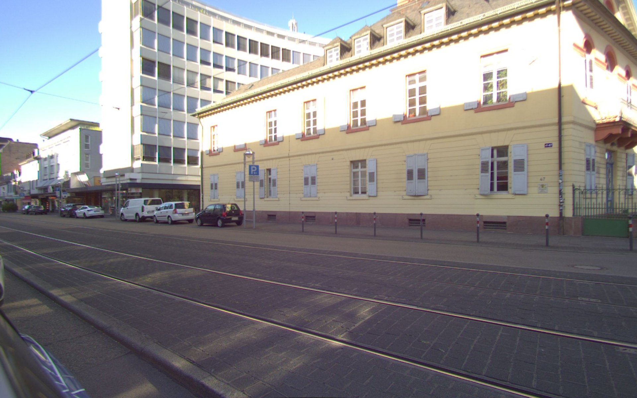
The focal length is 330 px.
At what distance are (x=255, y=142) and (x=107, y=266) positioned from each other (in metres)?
17.6

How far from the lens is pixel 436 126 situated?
1591 centimetres

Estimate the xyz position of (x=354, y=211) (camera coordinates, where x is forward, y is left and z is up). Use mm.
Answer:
(18859, -2344, -777)

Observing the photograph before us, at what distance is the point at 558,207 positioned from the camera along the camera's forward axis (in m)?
12.9

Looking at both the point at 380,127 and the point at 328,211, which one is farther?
the point at 328,211

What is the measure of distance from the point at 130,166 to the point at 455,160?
118 ft

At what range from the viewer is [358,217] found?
61.1 feet

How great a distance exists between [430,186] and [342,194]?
5.16 m

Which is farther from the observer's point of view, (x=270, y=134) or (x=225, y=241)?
(x=270, y=134)

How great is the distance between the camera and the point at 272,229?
61.4 feet

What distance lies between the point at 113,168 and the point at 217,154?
2216 cm

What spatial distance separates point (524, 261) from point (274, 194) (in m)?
17.1

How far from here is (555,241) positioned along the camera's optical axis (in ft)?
37.1

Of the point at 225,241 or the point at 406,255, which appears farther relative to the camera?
the point at 225,241

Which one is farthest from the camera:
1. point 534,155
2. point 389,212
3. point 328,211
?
point 328,211

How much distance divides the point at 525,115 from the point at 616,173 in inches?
255

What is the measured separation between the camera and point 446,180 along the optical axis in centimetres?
1565

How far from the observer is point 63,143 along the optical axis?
182 feet

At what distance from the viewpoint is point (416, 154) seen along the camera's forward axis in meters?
16.4

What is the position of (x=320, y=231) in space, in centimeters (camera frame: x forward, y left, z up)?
(1682, -37, -166)

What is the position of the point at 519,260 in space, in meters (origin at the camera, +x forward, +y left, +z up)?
(7.93, -4.92, -1.47)

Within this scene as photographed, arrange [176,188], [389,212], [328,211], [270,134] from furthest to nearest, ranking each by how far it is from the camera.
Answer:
[176,188] > [270,134] > [328,211] > [389,212]

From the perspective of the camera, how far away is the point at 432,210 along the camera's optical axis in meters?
16.1
